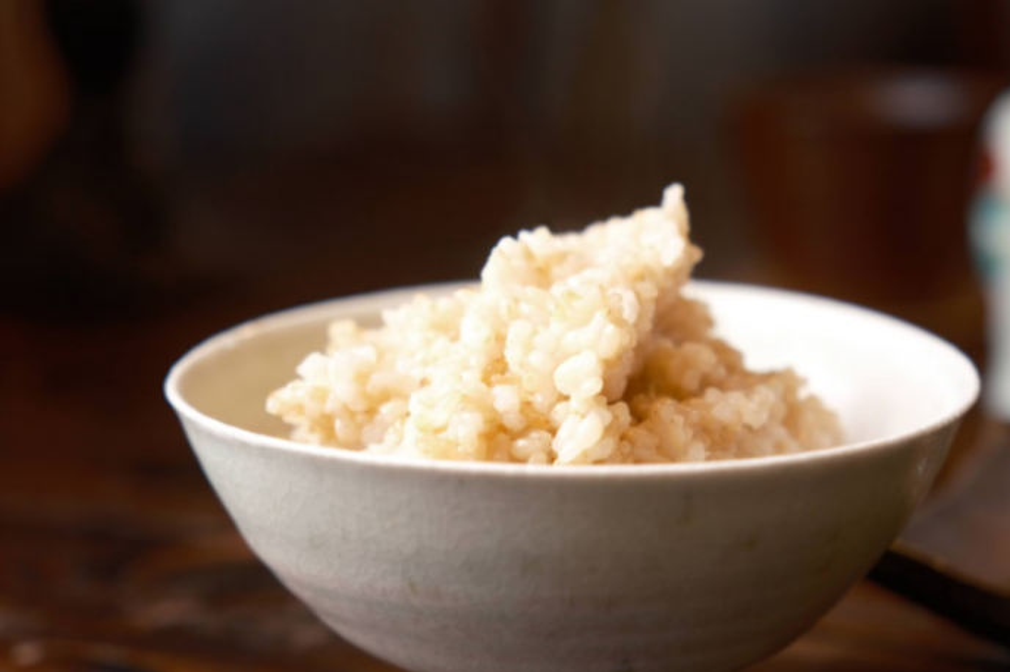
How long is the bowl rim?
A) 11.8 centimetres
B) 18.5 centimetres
A) 11.8 centimetres
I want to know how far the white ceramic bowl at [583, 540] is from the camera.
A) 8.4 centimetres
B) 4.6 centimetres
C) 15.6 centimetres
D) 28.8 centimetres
D) 28.8 centimetres
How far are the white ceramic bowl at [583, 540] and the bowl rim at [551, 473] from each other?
1.2 centimetres
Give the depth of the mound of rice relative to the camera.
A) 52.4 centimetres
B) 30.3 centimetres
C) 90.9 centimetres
B) 30.3 centimetres
